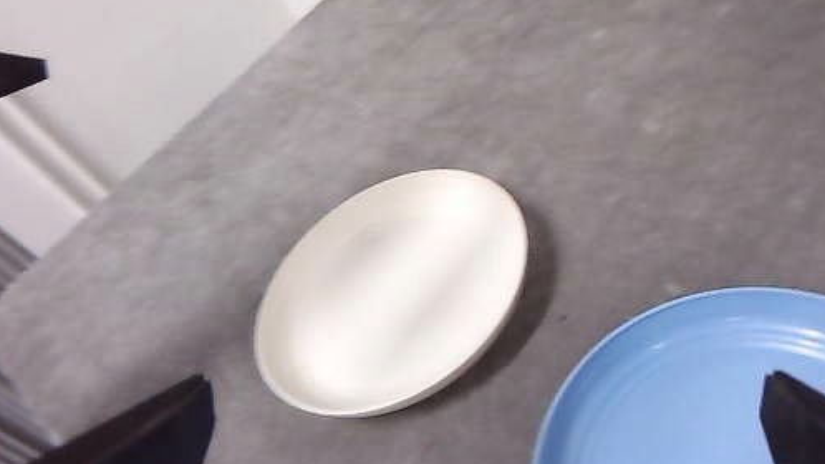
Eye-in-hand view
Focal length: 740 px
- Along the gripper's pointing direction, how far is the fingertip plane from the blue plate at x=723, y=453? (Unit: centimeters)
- The blue plate at x=723, y=453: 18.7cm.
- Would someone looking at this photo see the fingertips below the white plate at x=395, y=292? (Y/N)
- Y.
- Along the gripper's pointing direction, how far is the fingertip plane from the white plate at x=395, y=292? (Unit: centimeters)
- The white plate at x=395, y=292: 35.6cm.
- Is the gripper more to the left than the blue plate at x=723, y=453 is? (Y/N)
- Y.
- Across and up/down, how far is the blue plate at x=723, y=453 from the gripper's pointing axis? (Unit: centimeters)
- The gripper should go 11.2cm right and 16.1cm down.
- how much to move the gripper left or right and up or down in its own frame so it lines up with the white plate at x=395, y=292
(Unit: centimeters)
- Move 6.4cm left and 16.2cm down.
